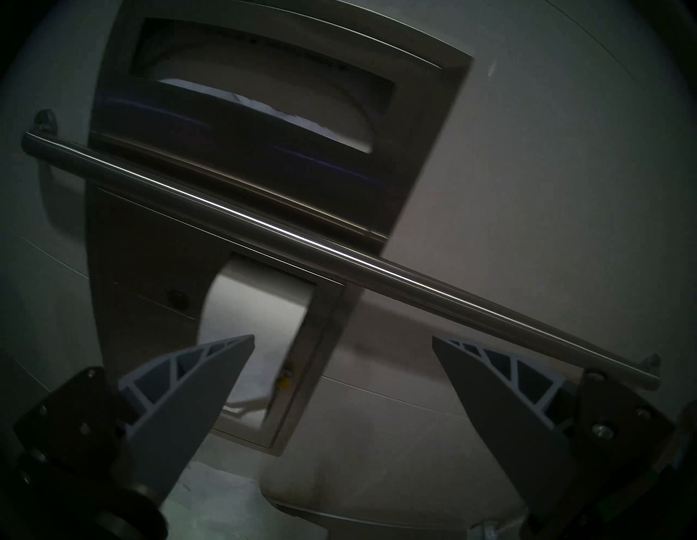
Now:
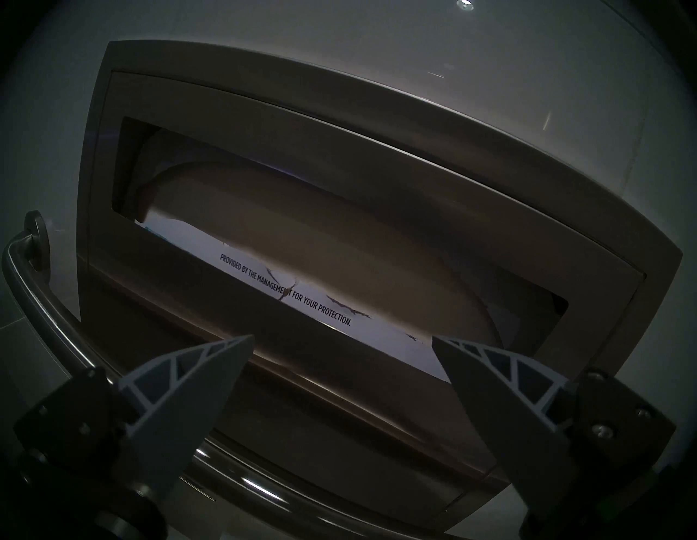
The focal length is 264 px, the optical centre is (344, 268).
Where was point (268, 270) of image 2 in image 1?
[237, 96]
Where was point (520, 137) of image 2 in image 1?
[367, 10]
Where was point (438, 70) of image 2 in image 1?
out of view
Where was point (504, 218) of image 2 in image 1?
[361, 46]
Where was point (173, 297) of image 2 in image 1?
[172, 127]
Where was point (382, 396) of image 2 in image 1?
[311, 169]
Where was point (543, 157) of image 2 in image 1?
[377, 16]
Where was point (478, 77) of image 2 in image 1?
out of view
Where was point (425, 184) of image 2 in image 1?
[321, 32]
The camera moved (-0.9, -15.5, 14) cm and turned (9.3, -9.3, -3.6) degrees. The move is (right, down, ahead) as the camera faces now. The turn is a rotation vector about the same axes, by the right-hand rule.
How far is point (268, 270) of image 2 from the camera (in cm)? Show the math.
Same point in image 1: (237, 96)
Lens distortion: too large to triangulate
Estimated depth ≈ 18.5 cm
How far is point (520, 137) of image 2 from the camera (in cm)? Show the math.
Same point in image 1: (367, 10)
Lens distortion: too large to triangulate
Estimated depth ≈ 11.9 cm
